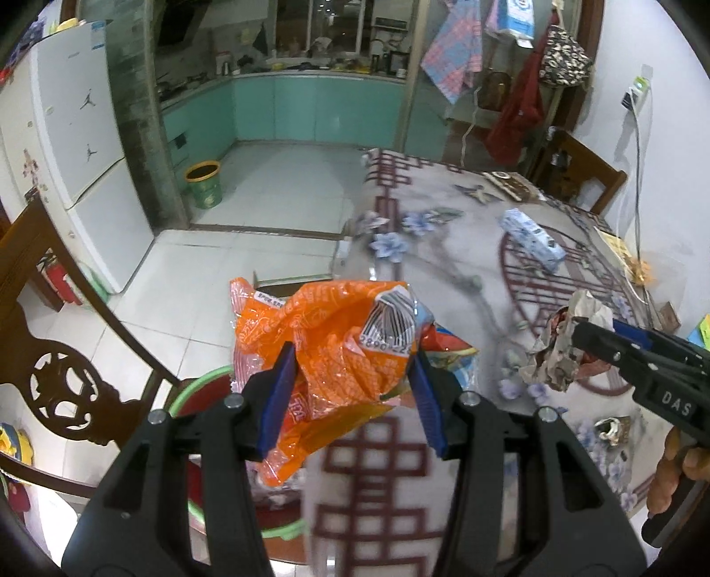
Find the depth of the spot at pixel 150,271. 1.25 m
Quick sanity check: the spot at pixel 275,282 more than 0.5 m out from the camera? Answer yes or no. yes
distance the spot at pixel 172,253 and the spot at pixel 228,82 1.70 m
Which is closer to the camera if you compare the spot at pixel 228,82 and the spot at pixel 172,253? the spot at pixel 172,253
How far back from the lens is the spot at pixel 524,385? 0.28 m
